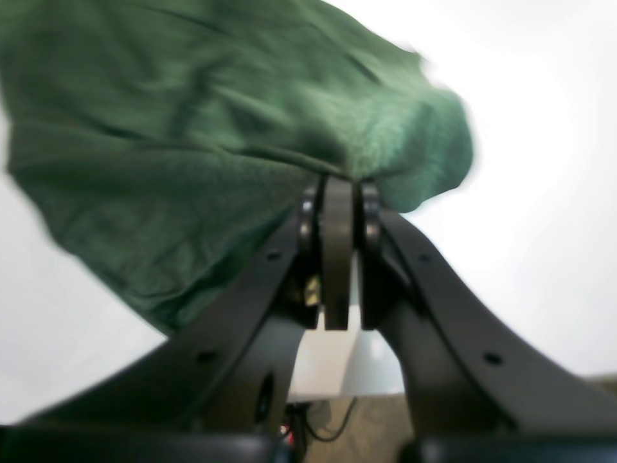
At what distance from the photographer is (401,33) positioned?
27.6 centimetres

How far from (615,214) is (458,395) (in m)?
0.289

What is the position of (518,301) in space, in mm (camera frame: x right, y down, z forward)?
(163, 54, 257)

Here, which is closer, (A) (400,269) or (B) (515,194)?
(A) (400,269)

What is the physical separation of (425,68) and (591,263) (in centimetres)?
20.0

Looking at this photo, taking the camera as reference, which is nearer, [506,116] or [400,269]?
[400,269]

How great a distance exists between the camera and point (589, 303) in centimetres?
24.8

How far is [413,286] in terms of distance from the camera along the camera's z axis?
0.242ft

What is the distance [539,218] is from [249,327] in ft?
0.886

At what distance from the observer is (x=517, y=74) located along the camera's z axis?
260mm

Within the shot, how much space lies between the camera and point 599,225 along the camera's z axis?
0.813 feet

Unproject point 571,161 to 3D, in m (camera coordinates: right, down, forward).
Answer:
(0.204, -0.054, 0.252)

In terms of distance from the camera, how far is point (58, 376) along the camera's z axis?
319mm

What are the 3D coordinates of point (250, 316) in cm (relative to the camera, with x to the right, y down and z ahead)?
(-1.1, 1.6, 6.8)

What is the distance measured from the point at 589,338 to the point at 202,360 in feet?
1.006

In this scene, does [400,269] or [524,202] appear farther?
[524,202]

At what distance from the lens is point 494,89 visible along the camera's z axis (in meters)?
0.263

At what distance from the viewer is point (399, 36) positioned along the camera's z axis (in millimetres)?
276

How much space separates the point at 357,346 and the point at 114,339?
0.201 m

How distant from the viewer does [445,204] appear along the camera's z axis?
0.877 ft

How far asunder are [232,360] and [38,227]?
1.125ft
